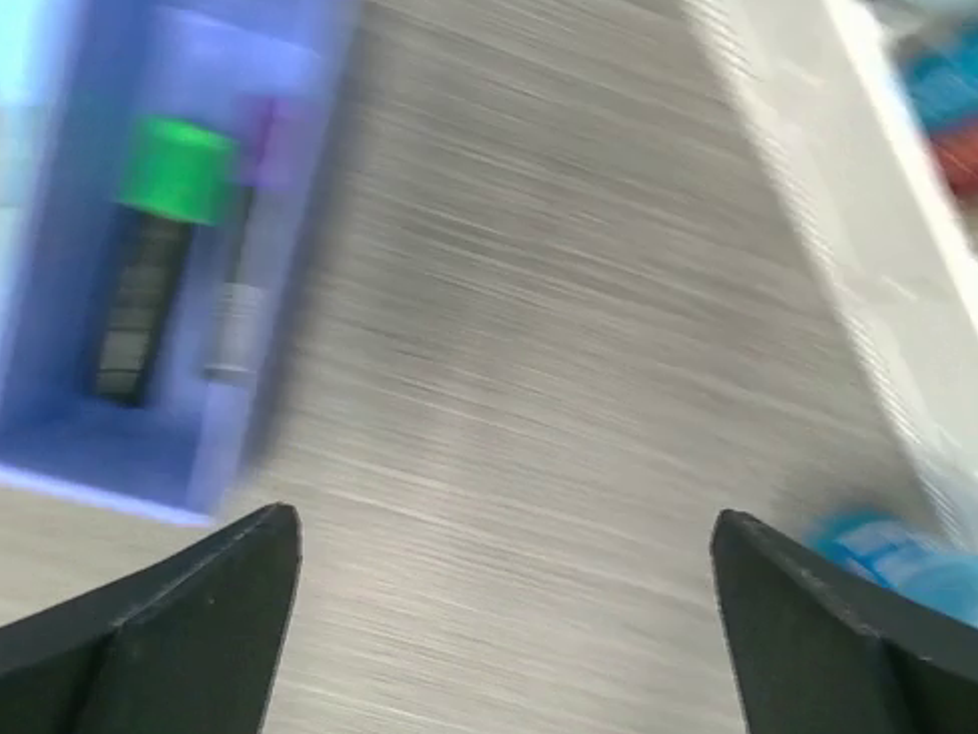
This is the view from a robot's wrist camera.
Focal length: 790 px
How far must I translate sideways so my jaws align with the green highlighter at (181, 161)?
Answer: Around 4.5 inches to the left.
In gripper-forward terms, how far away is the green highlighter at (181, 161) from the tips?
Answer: Around 6.5 inches forward.
